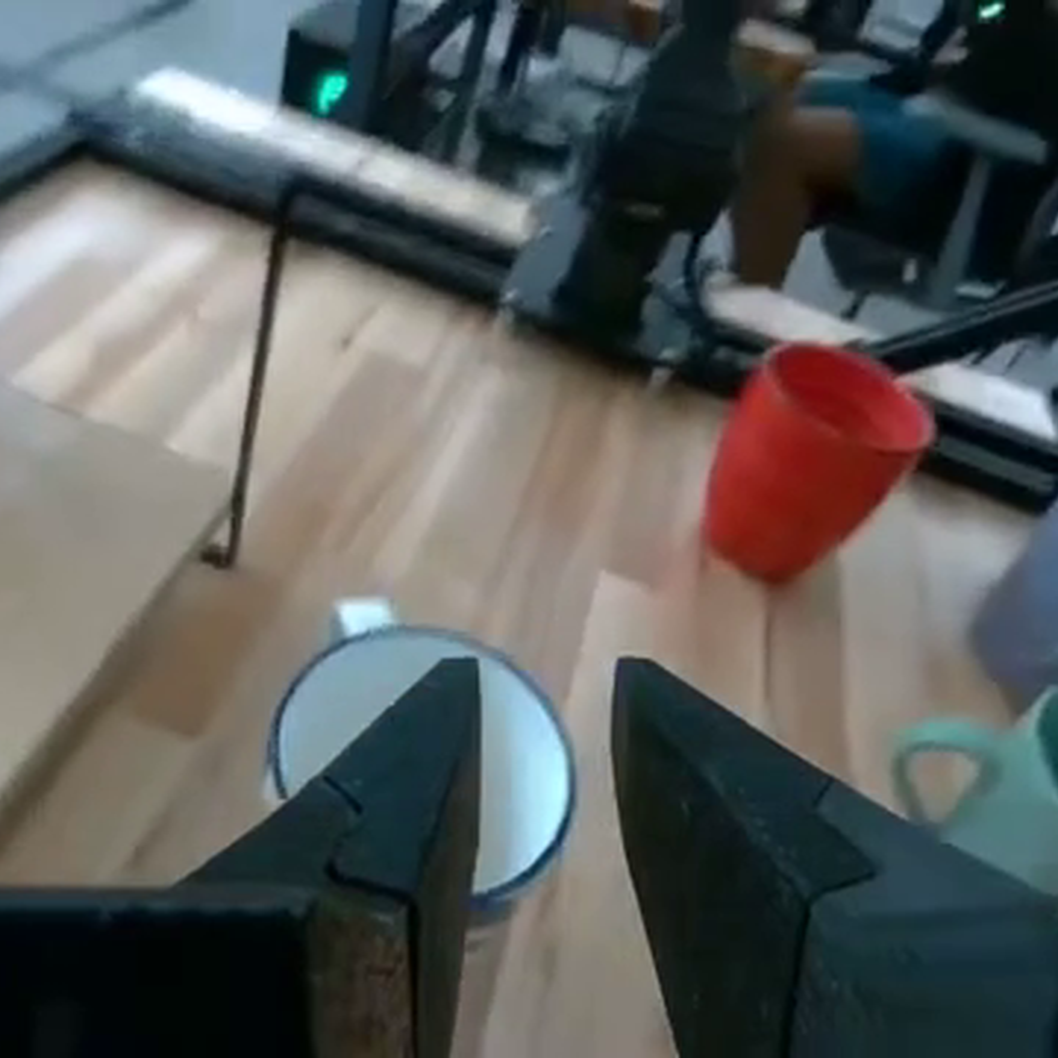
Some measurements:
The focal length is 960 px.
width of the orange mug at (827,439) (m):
0.083
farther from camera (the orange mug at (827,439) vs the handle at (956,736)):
orange mug
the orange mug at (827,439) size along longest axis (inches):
4.9
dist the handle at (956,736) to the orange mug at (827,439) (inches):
6.0
